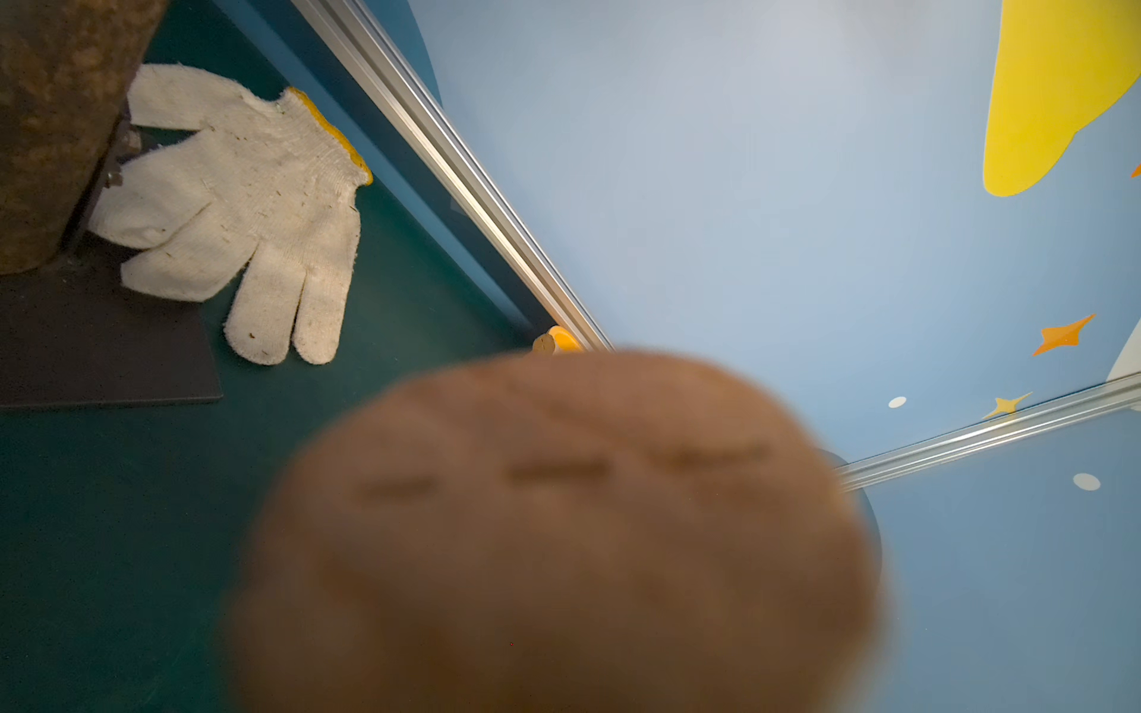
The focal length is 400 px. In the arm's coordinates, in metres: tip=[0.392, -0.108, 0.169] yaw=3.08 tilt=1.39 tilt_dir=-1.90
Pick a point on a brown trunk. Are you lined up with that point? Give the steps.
Brown trunk: pixel (89, 28)
Spot straight below the gripper: (240, 689)
Gap right in the picture ≈ -0.140 m
Gap up in the picture ≈ 0.095 m
Picture right, in the arm's axes = (cos(yaw), sin(yaw)) = (cos(3.08), sin(3.08)) = (-0.998, 0.062)
Picture up, in the arm's axes = (-sin(yaw), cos(yaw)) = (-0.062, -0.998)
Move = gap right × picture right + gap up × picture up = -0.140 × (-0.998, 0.062) + 0.095 × (-0.062, -0.998) = (0.134, -0.103) m
New position = tip + move = (0.392, -0.108) + (0.134, -0.103) = (0.526, -0.211) m
Length of the move = √(0.134² + (-0.103)²) = 0.169 m
Lined up (within 0.02 m)? 0.169 ≥ 0.02, so no
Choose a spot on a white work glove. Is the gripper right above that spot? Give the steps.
White work glove: pixel (251, 189)
Spot straight below the gripper: (240, 689)
Gap right in the picture ≈ -0.115 m, after correcting for the viewing angle (in raw pixels, the point is right of the landing spot)
Gap up in the picture ≈ 0.213 m
Picture right, in the arm's axes = (cos(yaw), sin(yaw)) = (cos(3.08), sin(3.08)) = (-0.998, 0.062)
Picture up, in the arm's axes = (-sin(yaw), cos(yaw)) = (-0.062, -0.998)
Move = gap right × picture right + gap up × picture up = -0.115 × (-0.998, 0.062) + 0.213 × (-0.062, -0.998) = (0.102, -0.220) m
New position = tip + move = (0.392, -0.108) + (0.102, -0.220) = (0.494, -0.328) m
Length of the move = √(0.102² + (-0.220)²) = 0.242 m
Lined up (within 0.02 m)? 0.242 ≥ 0.02, so no
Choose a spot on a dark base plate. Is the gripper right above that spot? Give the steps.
Dark base plate: pixel (97, 345)
Spot straight below the gripper: (240, 689)
Gap right in the picture ≈ -0.107 m
Gap up in the picture ≈ 0.092 m
Picture right, in the arm's axes = (cos(yaw), sin(yaw)) = (cos(3.08), sin(3.08)) = (-0.998, 0.062)
Picture up, in the arm's axes = (-sin(yaw), cos(yaw)) = (-0.062, -0.998)
Move = gap right × picture right + gap up × picture up = -0.107 × (-0.998, 0.062) + 0.092 × (-0.062, -0.998) = (0.101, -0.098) m
New position = tip + move = (0.392, -0.108) + (0.101, -0.098) = (0.493, -0.206) m
Length of the move = √(0.101² + (-0.098)²) = 0.141 m
Lined up (within 0.02 m)? 0.141 ≥ 0.02, so no
